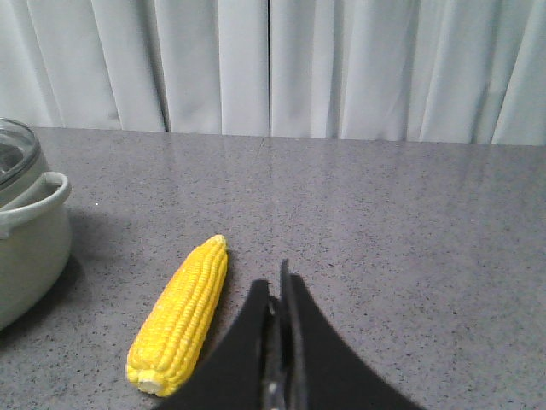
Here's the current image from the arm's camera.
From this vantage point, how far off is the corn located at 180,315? 13.2 in
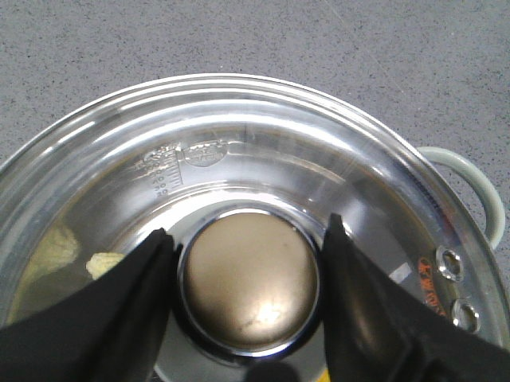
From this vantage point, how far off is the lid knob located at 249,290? 4.1 in
